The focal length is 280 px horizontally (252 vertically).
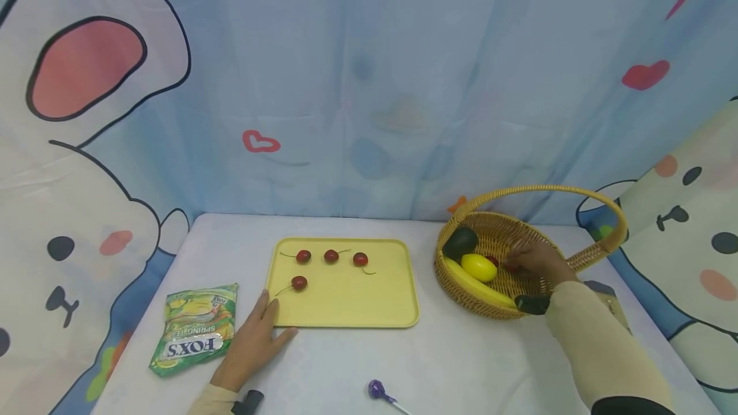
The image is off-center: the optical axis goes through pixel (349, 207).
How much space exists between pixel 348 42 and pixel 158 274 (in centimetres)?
60.9

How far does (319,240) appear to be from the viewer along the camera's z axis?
2.221ft

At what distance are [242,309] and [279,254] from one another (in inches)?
5.70

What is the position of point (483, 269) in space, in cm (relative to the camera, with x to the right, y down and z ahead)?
(27.7, 14.2, 58.4)

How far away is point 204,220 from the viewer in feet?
2.328

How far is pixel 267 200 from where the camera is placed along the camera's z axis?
0.698 meters

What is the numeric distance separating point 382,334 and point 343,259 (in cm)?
18.7

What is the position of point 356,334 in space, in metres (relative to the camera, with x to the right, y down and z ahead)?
(0.012, 0.264, 0.530)

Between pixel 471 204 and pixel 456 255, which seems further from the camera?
pixel 456 255

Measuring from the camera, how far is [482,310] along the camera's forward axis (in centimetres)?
54.6

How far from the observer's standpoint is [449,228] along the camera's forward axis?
536 millimetres

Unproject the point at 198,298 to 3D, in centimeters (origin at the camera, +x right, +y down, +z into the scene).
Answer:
(-28.9, 19.3, 54.3)

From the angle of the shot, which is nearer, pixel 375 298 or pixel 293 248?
pixel 375 298

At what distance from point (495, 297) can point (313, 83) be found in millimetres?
537

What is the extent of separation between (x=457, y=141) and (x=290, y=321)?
497 mm

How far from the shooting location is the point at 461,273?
1.847ft

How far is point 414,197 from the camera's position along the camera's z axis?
0.674 meters

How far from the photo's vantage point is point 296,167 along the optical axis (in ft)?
2.008

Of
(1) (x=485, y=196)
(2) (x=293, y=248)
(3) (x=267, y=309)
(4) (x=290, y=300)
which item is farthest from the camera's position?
(2) (x=293, y=248)

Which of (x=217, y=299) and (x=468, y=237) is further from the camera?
(x=468, y=237)

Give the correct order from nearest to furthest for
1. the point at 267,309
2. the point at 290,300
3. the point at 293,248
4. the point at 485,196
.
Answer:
the point at 485,196, the point at 267,309, the point at 290,300, the point at 293,248

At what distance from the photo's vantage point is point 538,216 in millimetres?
723

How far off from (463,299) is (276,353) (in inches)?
14.21
